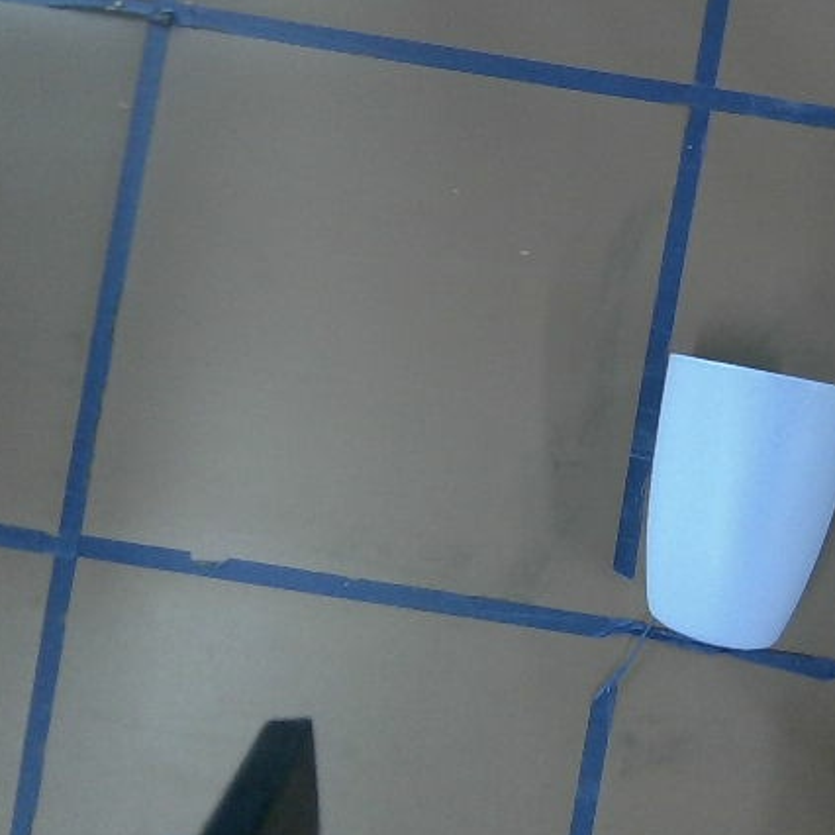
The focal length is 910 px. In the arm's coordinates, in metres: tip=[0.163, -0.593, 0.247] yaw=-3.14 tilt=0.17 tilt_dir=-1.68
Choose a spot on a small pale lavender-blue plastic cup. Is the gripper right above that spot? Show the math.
Small pale lavender-blue plastic cup: at (749, 500)
Going straight down, the gripper lands at: (547, 571)
Gap right in the picture ≈ 0.073 m
Gap up in the picture ≈ 0.033 m
Picture right, in the arm's axes = (cos(yaw), sin(yaw)) = (cos(-3.14), sin(-3.14)) = (-1.000, -0.002)
Picture up, in the arm's axes = (-sin(yaw), cos(yaw)) = (0.002, -1.000)
Move = gap right × picture right + gap up × picture up = 0.073 × (-1.000, -0.002) + 0.033 × (0.002, -1.000) = (-0.073, -0.033) m
New position = tip + move = (0.163, -0.593) + (-0.073, -0.033) = (0.090, -0.626) m
Length of the move = √((-0.073)² + (-0.033)²) = 0.080 m
Lined up (within 0.02 m)? 0.080 ≥ 0.02, so no
